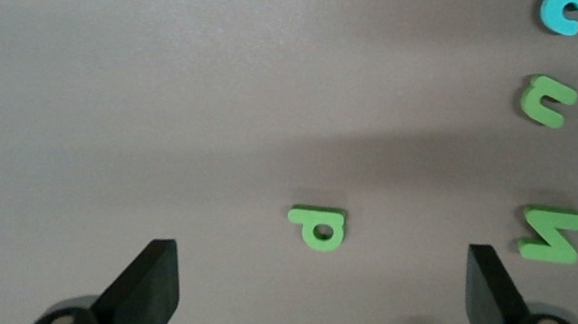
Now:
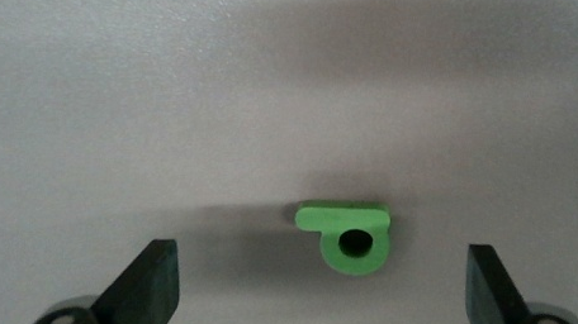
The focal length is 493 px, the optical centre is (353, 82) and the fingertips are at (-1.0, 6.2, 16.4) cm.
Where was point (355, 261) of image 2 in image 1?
[322, 242]
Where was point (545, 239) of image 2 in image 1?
[442, 237]
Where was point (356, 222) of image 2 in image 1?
[324, 219]
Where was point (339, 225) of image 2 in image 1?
[313, 221]
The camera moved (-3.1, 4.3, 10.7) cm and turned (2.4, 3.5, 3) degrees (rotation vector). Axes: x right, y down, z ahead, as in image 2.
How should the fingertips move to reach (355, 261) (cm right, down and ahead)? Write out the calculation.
In image 1: (322, 242)
Lens distortion: small
Corrected for the turn = (322, 242) rotated by (-2.4, -3.5, -3) degrees = (300, 268)
Parallax in x = 300 - 355 = -55 px
Pixels from centre = 300 - 353 = -53 px
Depth = (focal length * move right - pixels from centre * move ahead) / parallax = (493 * (-3.1) - (-53) * 10.7) / (-55) = (-1528.3 - (-567.1)) / (-55) = -961.2 / (-55) = 17.5 cm
Right of the camera = (x - centre x) * depth / focal length = (355 - 353) * 17.5 / 493 = 0.1 cm
Down from the camera = (y - centre y) * depth / focal length = (261 - 82) * 17.5 / 493 = 6.4 cm
From the fingertips = (right, down, depth) - fingertips = (0.1, 6.4, 17.5) - (-1.0, 6.2, 16.4) = (1.1, 0.2, 1.1) cm
Between the fingers? maybe
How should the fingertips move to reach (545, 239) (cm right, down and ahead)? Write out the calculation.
In image 1: (442, 237)
Lens distortion: small
Corrected for the turn = (442, 237) rotated by (-2.4, -3.5, -3) degrees = (421, 254)
Parallax in x = 421 - 545 = -124 px
Pixels from centre = 421 - 353 = 68 px
Depth = (focal length * move right - pixels from centre * move ahead) / parallax = (493 * (-3.1) - 68 * 10.7) / (-124) = (-1528.3 - 727.6) / (-124) = -2255.9 / (-124) = 18.2 cm
Right of the camera = (x - centre x) * depth / focal length = (545 - 353) * 18.2 / 493 = 7.1 cm
Down from the camera = (y - centre y) * depth / focal length = (239 - 82) * 18.2 / 493 = 5.8 cm
From the fingertips = (right, down, depth) - fingertips = (7.1, 5.8, 18.2) - (-1.0, 6.2, 16.4) = (8.1, -0.4, 1.8) cm
Between the fingers? no
